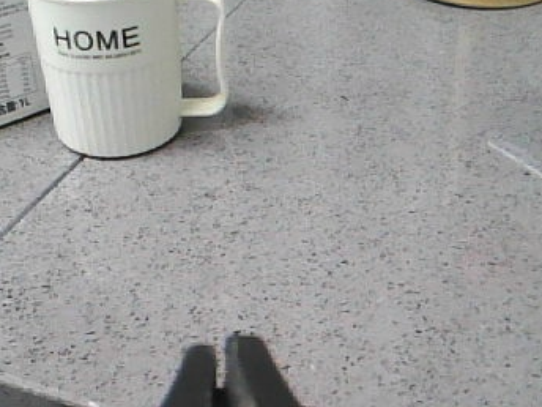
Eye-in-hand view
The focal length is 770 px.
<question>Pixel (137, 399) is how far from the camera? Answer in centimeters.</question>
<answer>29.5 cm.</answer>
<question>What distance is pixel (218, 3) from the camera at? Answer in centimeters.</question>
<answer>42.0 cm.</answer>
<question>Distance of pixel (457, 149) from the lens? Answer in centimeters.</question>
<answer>44.2 cm.</answer>
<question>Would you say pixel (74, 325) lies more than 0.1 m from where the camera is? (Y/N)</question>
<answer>Y.</answer>
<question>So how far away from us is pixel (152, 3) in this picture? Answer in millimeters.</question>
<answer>392 mm.</answer>
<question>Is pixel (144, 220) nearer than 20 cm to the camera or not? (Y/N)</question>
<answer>N.</answer>
